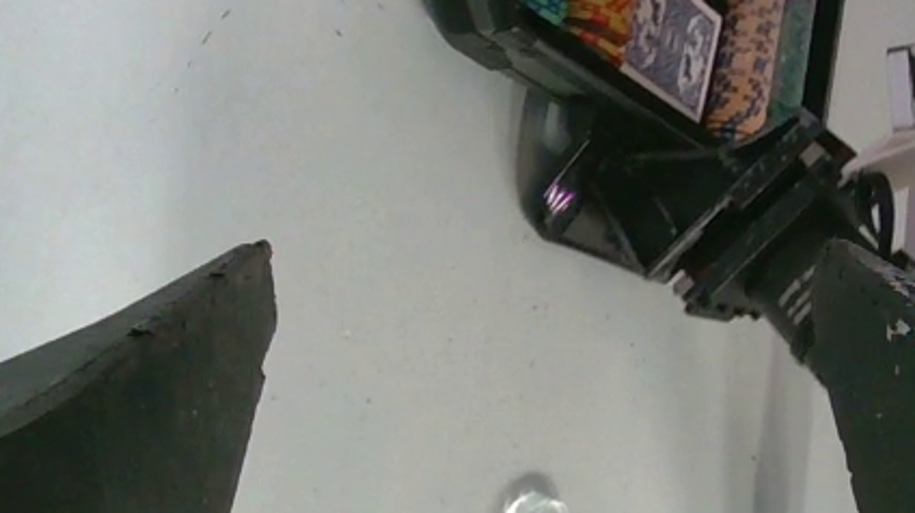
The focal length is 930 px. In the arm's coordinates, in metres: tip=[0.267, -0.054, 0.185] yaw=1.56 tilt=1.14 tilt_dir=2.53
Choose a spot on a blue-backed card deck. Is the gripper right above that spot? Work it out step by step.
Blue-backed card deck: at (672, 44)
Spot straight below the gripper: (45, 200)
Gap right in the image ≈ 0.301 m
Gap up in the image ≈ 0.061 m
Image right, in the arm's axes = (cos(yaw), sin(yaw)) = (cos(1.56), sin(1.56)) = (0.011, 1.000)
Image up, in the arm's axes = (-sin(yaw), cos(yaw)) = (-1.000, 0.011)
Move = gap right × image right + gap up × image up = 0.301 × (0.011, 1.000) + 0.061 × (-1.000, 0.011) = (-0.058, 0.302) m
Goal = tip + move = (0.267, -0.054) + (-0.058, 0.302) = (0.209, 0.248) m
Distance to move = √((-0.058)² + 0.302²) = 0.308 m
Lined up (within 0.02 m)? 0.308 ≥ 0.02, so no
